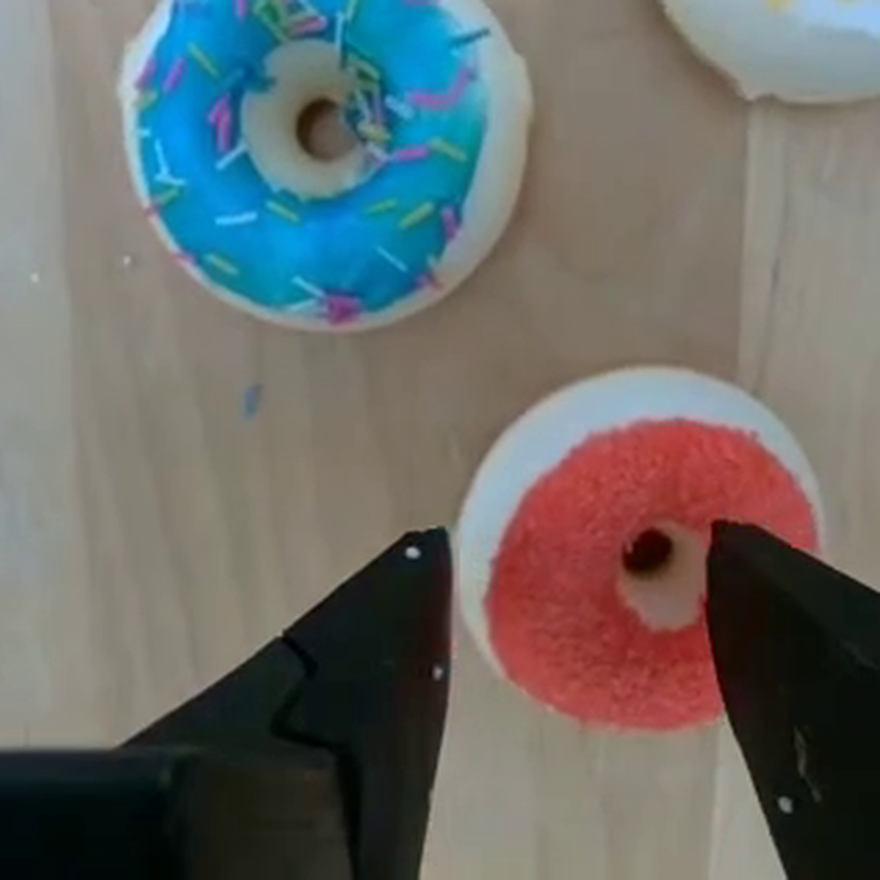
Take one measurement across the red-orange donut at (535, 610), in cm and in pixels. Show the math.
True size ≈ 5.1 cm
Edges: (535, 698), (725, 383)
Size in pixels = √((725 - 535)² + (698 - 383)²) = 368 px
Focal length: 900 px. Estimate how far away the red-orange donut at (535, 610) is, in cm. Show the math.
Distance from the camera = focal length · true size / size in pixels = 900 · 5.1 / 368 = 12.5 cm
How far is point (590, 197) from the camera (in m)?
0.126
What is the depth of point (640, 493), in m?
0.116
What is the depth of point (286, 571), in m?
0.134
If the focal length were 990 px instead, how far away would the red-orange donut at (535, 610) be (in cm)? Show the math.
Distance from the camera = focal length · true size / size in pixels = 990 · 5.1 / 368 = 13.7 cm
